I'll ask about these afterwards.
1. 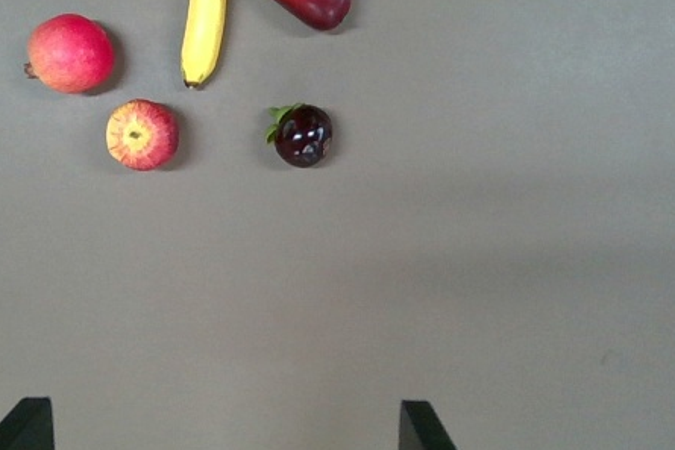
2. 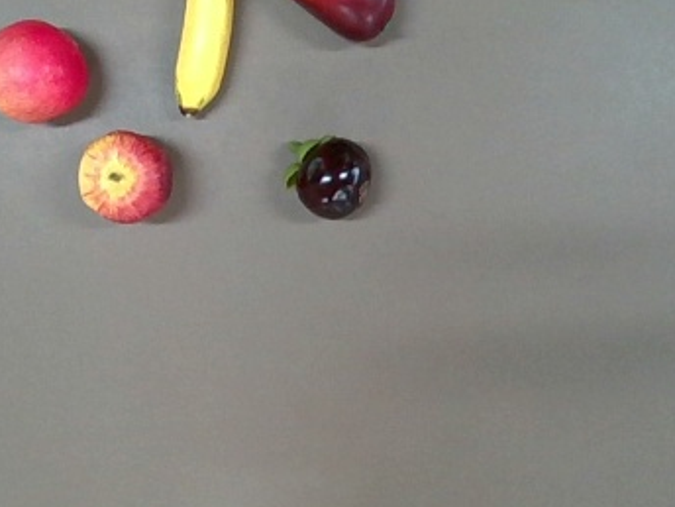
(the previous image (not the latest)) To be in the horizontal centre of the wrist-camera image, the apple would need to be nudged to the right.
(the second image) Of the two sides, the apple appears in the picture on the left.
